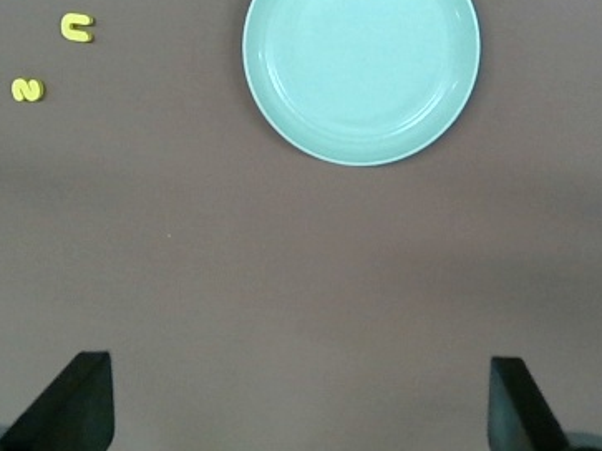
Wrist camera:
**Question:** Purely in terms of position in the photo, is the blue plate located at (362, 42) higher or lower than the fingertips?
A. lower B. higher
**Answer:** B

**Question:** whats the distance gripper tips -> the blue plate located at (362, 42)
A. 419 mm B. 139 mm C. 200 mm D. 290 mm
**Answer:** A

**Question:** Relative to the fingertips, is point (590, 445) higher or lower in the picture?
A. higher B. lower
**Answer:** B

